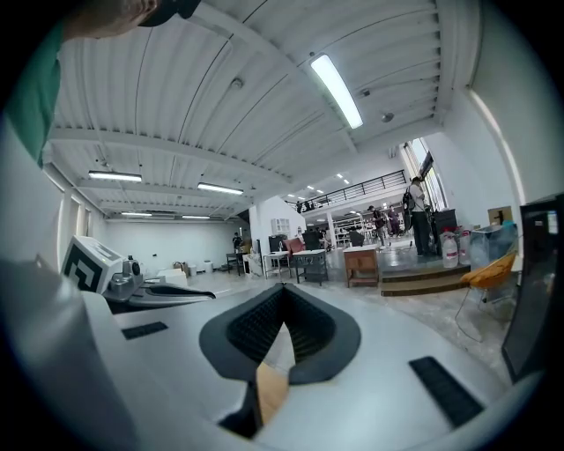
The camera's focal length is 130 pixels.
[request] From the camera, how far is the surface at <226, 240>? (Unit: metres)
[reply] 6.388 m
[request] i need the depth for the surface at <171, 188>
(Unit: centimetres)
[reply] 319.1 cm
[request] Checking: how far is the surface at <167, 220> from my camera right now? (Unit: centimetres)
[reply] 501.2 cm
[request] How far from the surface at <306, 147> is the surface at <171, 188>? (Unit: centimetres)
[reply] 385.7 cm
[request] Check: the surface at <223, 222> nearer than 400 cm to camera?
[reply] no
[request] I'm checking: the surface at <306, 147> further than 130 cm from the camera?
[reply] yes
